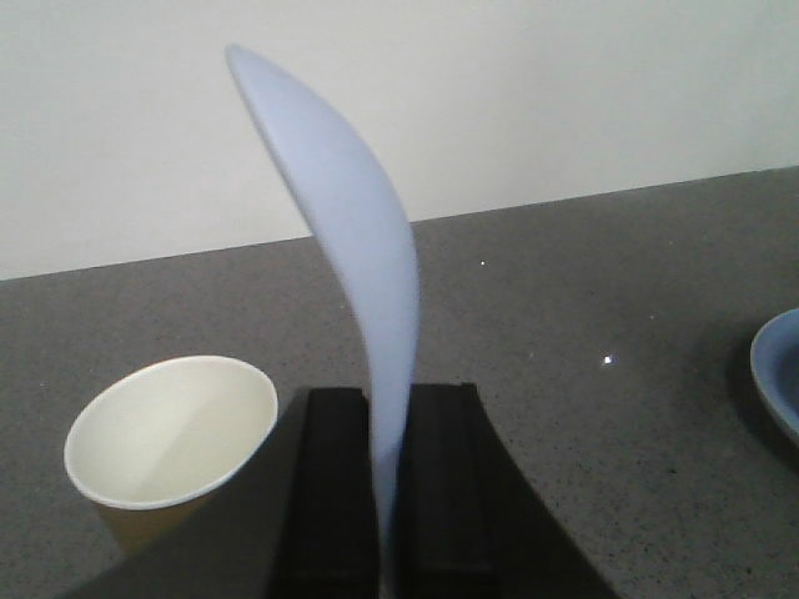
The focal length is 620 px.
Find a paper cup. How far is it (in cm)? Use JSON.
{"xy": [169, 431], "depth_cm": 31.4}
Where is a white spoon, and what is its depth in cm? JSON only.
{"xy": [356, 238], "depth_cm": 9.1}
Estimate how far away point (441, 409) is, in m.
0.105
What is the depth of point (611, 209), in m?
0.726
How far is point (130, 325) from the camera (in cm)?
56.4
